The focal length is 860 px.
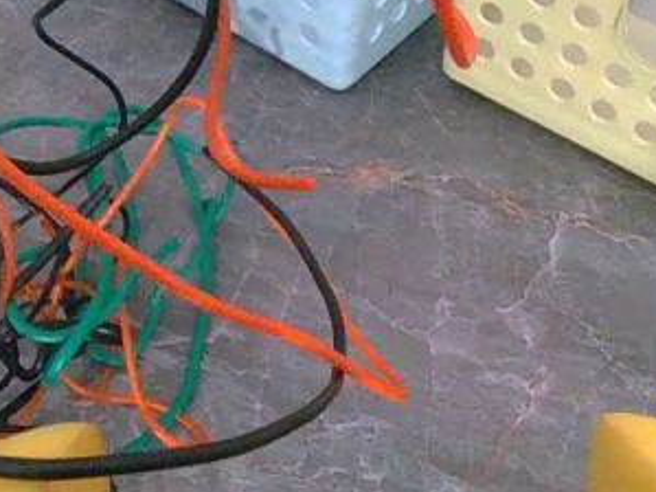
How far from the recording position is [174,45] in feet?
1.017

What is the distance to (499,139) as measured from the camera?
11.40 inches

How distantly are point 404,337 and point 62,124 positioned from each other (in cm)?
13.2

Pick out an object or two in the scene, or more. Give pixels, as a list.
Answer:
- cables [71, 295]

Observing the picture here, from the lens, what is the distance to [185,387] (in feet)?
0.752

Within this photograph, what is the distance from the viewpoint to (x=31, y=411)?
0.743 ft

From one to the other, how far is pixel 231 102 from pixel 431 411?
127 mm

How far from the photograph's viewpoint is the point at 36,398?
0.739 feet

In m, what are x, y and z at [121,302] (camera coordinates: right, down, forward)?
(-0.055, 0.014, 0.232)

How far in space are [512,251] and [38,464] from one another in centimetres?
20.0

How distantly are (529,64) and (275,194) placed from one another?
0.091 metres

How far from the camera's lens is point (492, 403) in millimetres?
234

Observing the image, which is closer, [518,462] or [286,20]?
[518,462]

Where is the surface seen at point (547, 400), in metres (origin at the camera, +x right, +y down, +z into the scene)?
(0.059, 0.041, 0.235)

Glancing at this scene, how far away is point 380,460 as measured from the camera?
8.81 inches

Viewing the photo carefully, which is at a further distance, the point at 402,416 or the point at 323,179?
the point at 323,179

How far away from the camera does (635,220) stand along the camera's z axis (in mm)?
272

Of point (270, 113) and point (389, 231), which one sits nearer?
point (389, 231)
